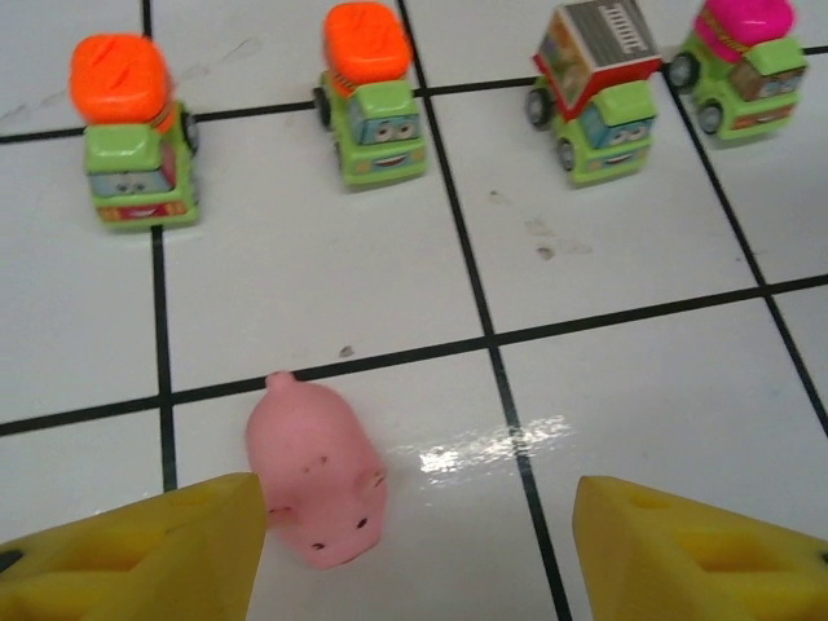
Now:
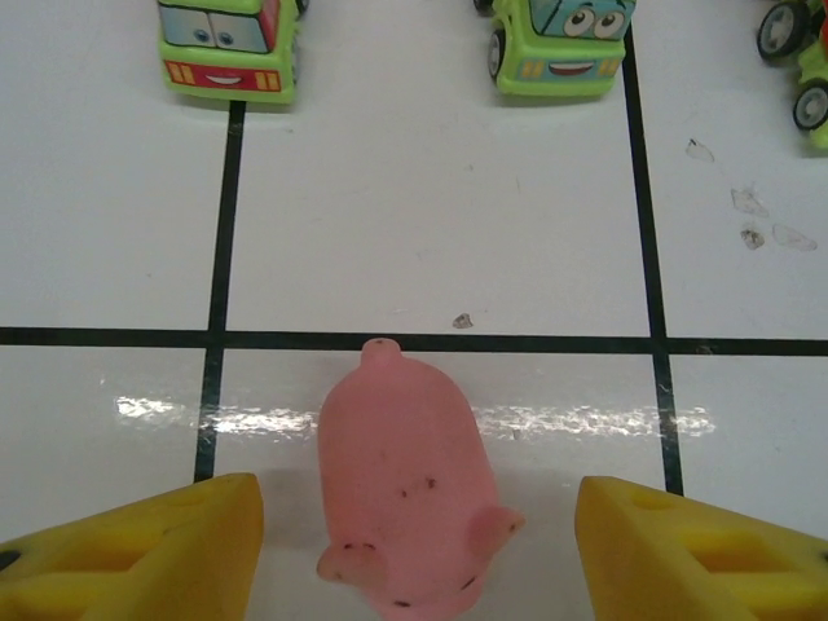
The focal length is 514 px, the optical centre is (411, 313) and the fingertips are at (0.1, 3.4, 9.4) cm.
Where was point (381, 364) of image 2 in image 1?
[279, 387]
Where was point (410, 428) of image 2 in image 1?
[305, 426]
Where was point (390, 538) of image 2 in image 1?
[300, 501]
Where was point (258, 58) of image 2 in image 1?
[165, 195]
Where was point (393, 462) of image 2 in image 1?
[296, 450]
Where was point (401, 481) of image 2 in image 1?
[303, 462]
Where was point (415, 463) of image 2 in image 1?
[312, 448]
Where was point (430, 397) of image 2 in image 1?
[316, 403]
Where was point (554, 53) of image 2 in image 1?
[374, 154]
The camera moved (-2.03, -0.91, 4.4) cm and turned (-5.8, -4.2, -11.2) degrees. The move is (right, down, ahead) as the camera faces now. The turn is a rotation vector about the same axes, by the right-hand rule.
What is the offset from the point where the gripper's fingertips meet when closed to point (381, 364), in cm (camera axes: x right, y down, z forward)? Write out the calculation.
In image 1: (279, 387)
Lens distortion: small
With the camera's turn undone = (279, 387) rotated by (5.8, 4.2, 11.2) degrees = (313, 311)
Shift in x = 313 − 381 = -68 px
Pixels from centre = 313 − 411 = -98 px
Depth = (focal length × move right − pixels from centre × move ahead) / shift = (514 × (-2.03) − (-98) × 4.4) / (-68) = (-1043.42 − (-431.2)) / (-68) = -612.22 / (-68) = 9.0 cm
Right of the camera = (x − centre x) × depth / focal length = (381 − 411) × 9.0 / 514 = -0.5 cm
Down from the camera = (y − centre y) × depth / focal length = (364 − 313) × 9.0 / 514 = 0.9 cm
Offset = (right, down, depth) − fingertips = (-0.5, 0.9, 9.0) − (0.1, 3.4, 9.4) = (-0.6, -2.5, -0.4) cm
Is that point where the fingertips would close? no
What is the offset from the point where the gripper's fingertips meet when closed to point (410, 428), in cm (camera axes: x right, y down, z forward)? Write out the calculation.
In image 1: (305, 426)
Lens distortion: small
With the camera's turn undone = (305, 426) rotated by (5.8, 4.2, 11.2) degrees = (331, 353)
Shift in x = 331 − 410 = -79 px
Pixels from centre = 331 − 411 = -80 px
Depth = (focal length × move right − pixels from centre × move ahead) / shift = (514 × (-2.03) − (-80) × 4.4) / (-79) = (-1043.42 − (-352)) / (-79) = -691.42 / (-79) = 8.8 cm
Right of the camera = (x − centre x) × depth / focal length = (410 − 411) × 8.8 / 514 = 0.0 cm
Down from the camera = (y − centre y) × depth / focal length = (428 − 313) × 8.8 / 514 = 2.0 cm
Offset = (right, down, depth) − fingertips = (0.0, 2.0, 8.8) − (0.1, 3.4, 9.4) = (-0.1, -1.4, -0.6) cm
Is that point where the fingertips would close? maybe
